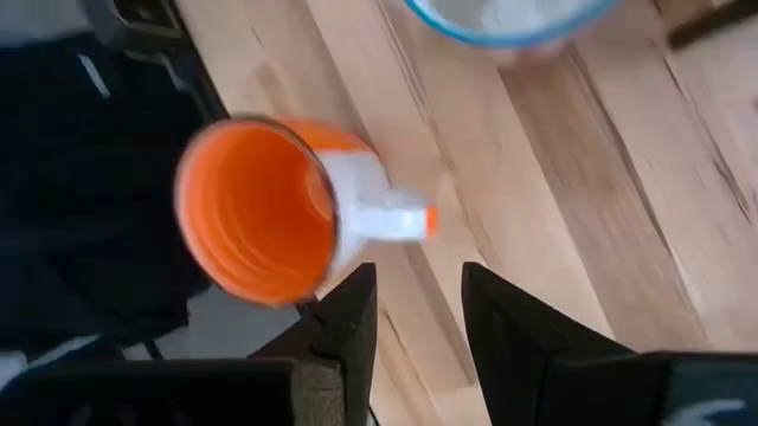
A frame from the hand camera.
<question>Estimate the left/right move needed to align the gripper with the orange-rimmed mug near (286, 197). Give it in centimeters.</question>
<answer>Left 7.1 cm</answer>
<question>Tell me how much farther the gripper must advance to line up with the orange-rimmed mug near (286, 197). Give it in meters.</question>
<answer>0.129 m</answer>
